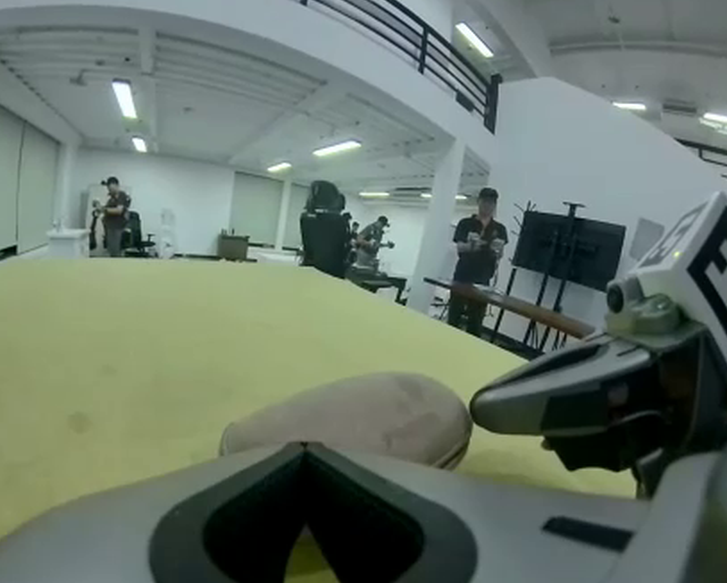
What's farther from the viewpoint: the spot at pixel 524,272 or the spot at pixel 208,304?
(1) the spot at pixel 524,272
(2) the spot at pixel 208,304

1

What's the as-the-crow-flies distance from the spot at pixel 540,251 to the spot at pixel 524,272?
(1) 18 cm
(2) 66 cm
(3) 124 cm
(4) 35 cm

4

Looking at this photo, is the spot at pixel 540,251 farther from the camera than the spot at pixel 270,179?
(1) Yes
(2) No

2

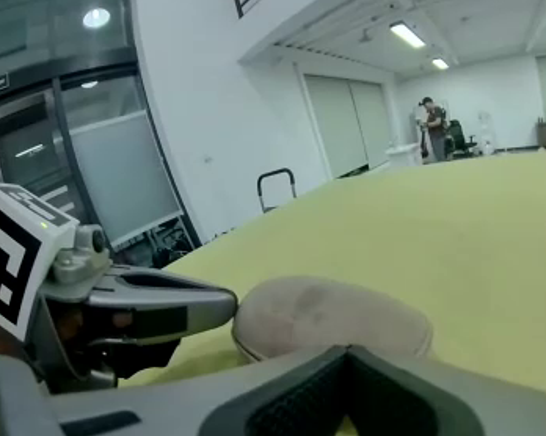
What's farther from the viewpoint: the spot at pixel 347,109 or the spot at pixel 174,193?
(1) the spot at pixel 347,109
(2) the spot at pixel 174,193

1

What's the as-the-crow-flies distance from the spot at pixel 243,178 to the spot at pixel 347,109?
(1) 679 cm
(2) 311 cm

2

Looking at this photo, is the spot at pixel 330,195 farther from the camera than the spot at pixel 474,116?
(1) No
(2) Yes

1

